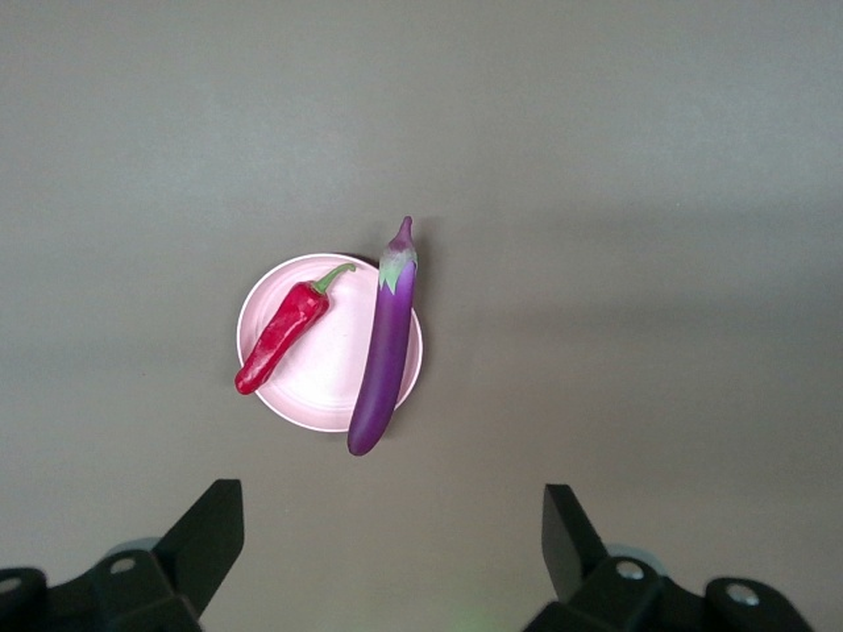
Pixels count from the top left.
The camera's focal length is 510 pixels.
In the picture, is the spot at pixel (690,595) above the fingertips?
no
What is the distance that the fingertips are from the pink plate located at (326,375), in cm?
41.8 cm
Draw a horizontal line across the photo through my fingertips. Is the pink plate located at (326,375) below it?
no
